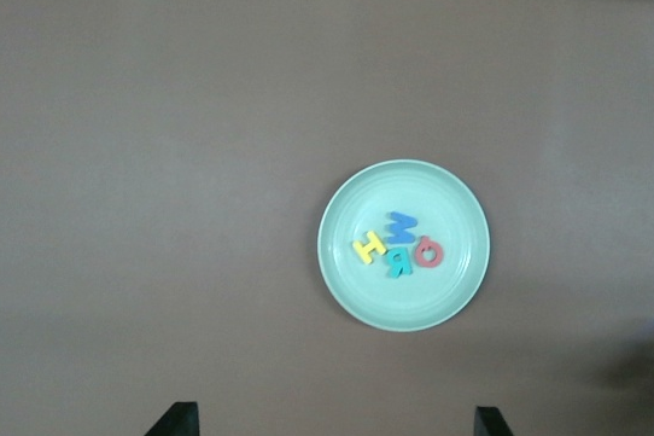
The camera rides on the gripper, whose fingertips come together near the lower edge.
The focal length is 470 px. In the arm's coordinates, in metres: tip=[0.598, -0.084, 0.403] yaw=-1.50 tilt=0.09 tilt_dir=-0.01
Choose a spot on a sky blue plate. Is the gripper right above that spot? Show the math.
Sky blue plate: at (409, 302)
Spot straight below the gripper: (357, 304)
Gap right in the image ≈ 0.063 m
Gap up in the image ≈ 0.001 m
Image right, in the arm's axes = (cos(yaw), sin(yaw)) = (cos(-1.50), sin(-1.50)) = (0.071, -0.997)
Image up, in the arm's axes = (-sin(yaw), cos(yaw)) = (0.997, 0.071)
Move = gap right × image right + gap up × image up = 0.063 × (0.071, -0.997) + 0.001 × (0.997, 0.071) = (0.005, -0.063) m
Goal = tip + move = (0.598, -0.084) + (0.005, -0.063) = (0.603, -0.147) m
Distance to move = √(0.005² + (-0.063)²) = 0.063 m
Lined up (within 0.02 m)? 0.063 ≥ 0.02, so no
